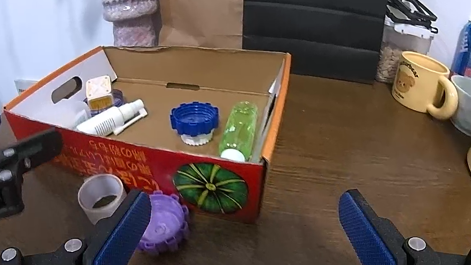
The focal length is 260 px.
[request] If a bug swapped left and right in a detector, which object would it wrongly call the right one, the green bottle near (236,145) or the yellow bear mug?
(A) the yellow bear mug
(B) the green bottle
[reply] B
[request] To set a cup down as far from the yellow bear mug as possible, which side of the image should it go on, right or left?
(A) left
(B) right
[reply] A
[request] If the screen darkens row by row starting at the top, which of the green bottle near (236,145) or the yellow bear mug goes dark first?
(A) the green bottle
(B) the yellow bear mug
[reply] B
